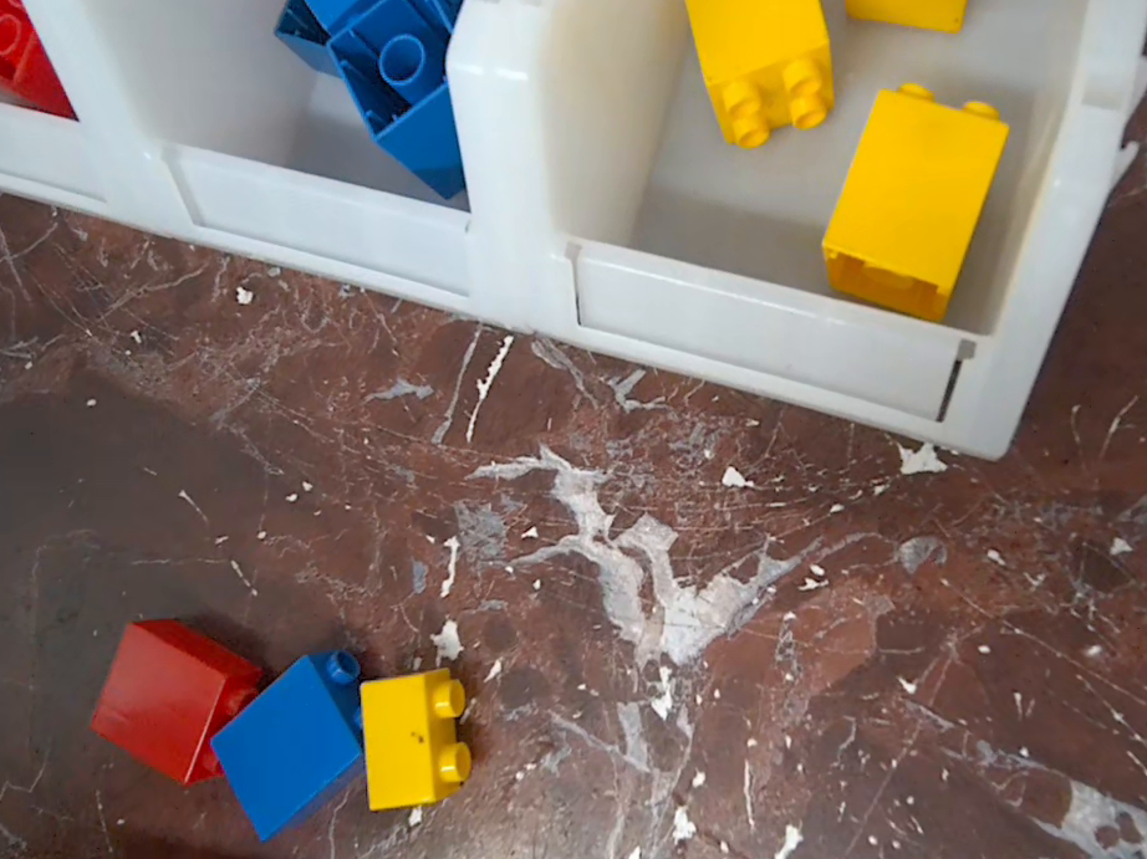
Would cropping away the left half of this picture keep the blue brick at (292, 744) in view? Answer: no
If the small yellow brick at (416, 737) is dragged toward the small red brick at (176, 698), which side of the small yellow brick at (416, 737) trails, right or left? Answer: right
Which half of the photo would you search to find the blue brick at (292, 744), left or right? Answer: left
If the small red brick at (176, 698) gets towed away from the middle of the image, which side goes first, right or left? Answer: left
